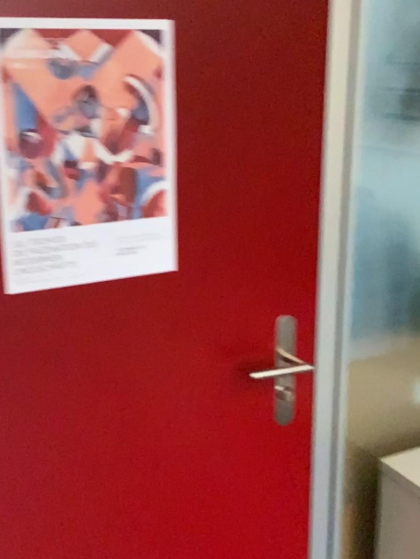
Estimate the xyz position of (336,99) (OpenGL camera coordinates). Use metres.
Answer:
(0.23, 0.33, -1.43)

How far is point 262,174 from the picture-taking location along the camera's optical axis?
140 centimetres

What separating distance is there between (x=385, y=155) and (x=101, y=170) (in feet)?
6.01

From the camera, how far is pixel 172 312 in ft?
4.56

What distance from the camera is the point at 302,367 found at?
61.4 inches

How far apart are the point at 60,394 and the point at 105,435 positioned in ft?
0.40

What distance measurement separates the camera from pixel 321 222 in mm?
1482

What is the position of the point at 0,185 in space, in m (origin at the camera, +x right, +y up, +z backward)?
(-0.32, 0.14, -1.20)

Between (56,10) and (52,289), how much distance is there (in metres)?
0.43

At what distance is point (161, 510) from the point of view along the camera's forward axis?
1.49m

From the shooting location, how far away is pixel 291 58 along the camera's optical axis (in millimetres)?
1367

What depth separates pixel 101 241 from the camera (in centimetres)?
129

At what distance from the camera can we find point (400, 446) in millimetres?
1940

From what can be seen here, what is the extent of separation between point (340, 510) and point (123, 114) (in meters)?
0.99

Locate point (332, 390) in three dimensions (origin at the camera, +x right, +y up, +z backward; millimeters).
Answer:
(245, -222, -1591)

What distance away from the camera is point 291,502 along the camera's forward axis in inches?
64.6
